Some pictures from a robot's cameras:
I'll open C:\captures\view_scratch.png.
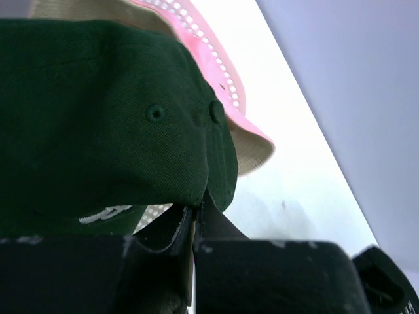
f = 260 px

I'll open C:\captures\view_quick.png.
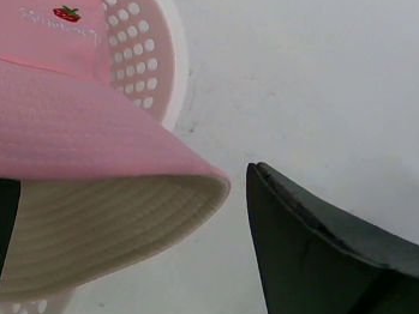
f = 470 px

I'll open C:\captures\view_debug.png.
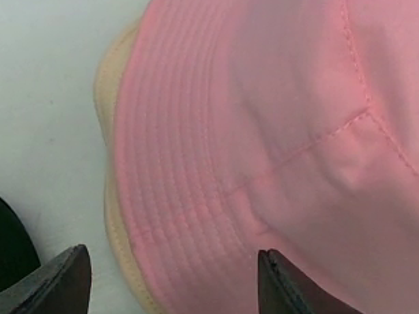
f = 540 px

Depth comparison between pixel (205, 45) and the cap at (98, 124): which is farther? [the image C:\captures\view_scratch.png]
Pixel (205, 45).
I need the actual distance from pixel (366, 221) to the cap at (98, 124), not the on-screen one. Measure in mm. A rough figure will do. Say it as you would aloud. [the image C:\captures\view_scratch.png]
Nine hundred sixty-six millimetres.
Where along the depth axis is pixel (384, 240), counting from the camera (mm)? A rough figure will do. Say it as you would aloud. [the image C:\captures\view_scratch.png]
Eight hundred eighty-five millimetres.
